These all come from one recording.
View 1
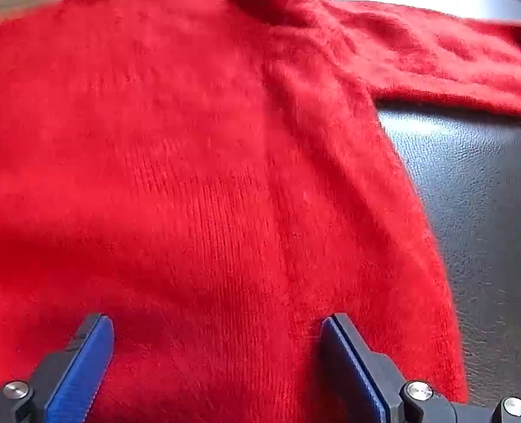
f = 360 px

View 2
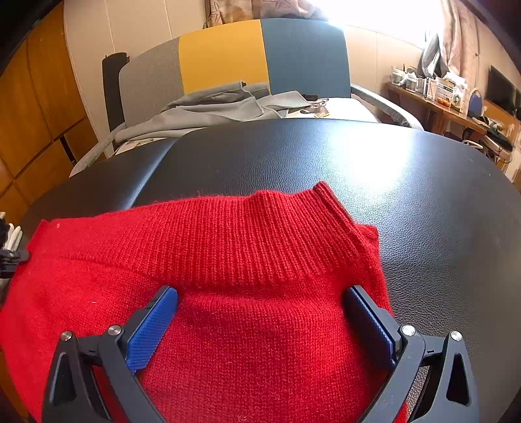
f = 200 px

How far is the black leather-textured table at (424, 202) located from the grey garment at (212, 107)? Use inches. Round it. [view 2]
Roughly 29 inches.
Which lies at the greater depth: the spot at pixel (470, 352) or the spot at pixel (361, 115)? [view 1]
The spot at pixel (361, 115).
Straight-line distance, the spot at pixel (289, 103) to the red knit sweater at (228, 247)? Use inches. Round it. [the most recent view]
Roughly 26 inches.
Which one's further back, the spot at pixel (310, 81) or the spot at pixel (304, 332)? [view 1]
The spot at pixel (310, 81).
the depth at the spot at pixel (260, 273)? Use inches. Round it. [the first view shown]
Roughly 5 inches.
